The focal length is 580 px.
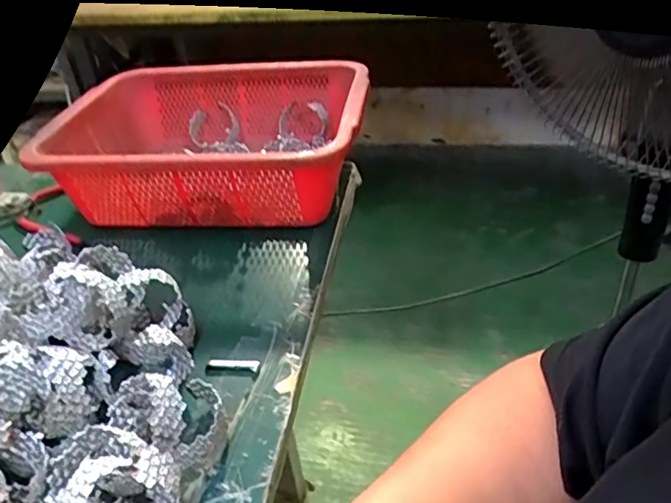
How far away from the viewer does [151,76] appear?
72.4 centimetres

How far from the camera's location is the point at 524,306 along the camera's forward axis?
145.8 centimetres

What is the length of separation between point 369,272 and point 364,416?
42.6cm

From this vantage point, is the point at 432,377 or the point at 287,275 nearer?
the point at 287,275

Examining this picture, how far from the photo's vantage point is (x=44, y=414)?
0.369 m

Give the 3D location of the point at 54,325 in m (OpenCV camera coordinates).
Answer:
(-0.197, 0.052, 0.404)

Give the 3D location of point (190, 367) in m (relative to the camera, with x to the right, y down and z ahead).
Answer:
(-0.108, 0.086, 0.430)

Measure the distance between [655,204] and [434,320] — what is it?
2.557 feet

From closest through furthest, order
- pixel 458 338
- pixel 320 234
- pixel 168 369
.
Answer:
1. pixel 168 369
2. pixel 320 234
3. pixel 458 338

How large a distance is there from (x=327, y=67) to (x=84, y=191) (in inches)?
11.75

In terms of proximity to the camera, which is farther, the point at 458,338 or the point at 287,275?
the point at 458,338

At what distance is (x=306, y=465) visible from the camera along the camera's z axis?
1.174 metres

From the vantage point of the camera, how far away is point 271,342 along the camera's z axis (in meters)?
0.465

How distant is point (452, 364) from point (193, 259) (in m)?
0.891

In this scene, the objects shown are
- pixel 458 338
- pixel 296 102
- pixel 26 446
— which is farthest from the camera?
pixel 458 338

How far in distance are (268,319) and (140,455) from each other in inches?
7.07

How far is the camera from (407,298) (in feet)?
5.264

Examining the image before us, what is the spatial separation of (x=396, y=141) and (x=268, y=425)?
70.79 inches

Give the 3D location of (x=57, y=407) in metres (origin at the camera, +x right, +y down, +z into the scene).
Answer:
(-0.179, 0.100, 0.370)

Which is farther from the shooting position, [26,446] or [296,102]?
[296,102]

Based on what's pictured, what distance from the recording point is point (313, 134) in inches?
27.19

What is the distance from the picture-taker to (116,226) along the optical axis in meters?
0.616

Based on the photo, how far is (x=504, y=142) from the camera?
202.1cm
